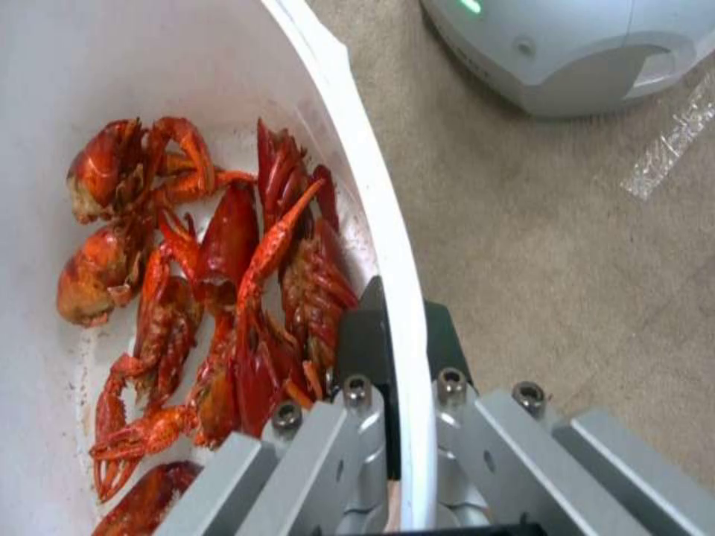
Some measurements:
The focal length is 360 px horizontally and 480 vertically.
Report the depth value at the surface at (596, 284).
Approx. 0.620 m.

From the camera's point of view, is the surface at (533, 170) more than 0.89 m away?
No.

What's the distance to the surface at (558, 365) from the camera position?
Approx. 0.640 m.

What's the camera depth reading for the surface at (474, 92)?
Approx. 0.691 m.

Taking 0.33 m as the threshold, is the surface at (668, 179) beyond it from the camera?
Yes.

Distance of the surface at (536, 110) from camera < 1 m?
Yes.

